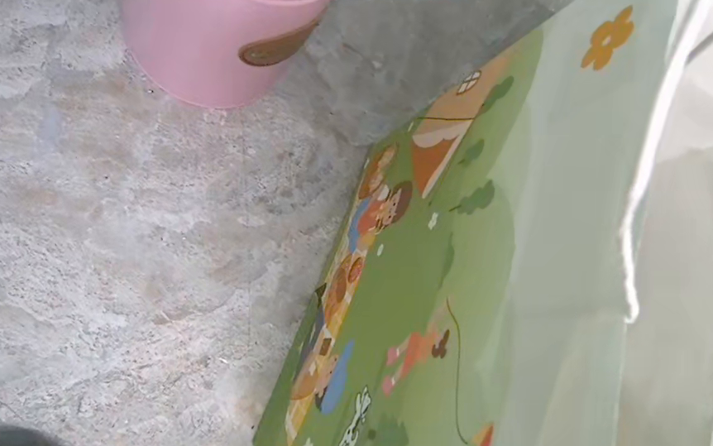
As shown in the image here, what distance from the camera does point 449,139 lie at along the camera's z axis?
0.270 m

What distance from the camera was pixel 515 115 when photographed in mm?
221

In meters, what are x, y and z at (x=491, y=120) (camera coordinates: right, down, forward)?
(0.061, -0.042, 0.238)

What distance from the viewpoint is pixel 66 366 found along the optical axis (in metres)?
0.328

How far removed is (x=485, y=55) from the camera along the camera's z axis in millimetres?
478

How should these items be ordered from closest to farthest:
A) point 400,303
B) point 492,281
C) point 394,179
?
point 492,281, point 400,303, point 394,179

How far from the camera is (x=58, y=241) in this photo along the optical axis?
33.6cm

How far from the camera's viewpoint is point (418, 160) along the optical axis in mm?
296

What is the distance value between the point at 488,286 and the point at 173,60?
23.2 cm

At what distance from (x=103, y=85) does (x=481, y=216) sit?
0.258m

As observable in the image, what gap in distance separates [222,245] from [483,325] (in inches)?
8.78

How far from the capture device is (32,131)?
34.0cm

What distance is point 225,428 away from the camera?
13.84 inches

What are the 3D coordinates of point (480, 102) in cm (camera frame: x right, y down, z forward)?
(6.0, -5.3, 25.7)

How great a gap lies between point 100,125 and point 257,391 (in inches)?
7.01

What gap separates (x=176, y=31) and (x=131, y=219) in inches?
4.37

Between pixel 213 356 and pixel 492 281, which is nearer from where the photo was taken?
pixel 492 281

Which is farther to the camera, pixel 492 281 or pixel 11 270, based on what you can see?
pixel 11 270

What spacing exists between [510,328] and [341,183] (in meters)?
0.249

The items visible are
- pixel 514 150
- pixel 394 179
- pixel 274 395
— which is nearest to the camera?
pixel 514 150

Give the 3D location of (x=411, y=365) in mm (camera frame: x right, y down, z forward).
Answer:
(23, 51, 217)

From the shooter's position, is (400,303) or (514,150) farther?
(400,303)

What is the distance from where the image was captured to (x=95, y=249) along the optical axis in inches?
13.46
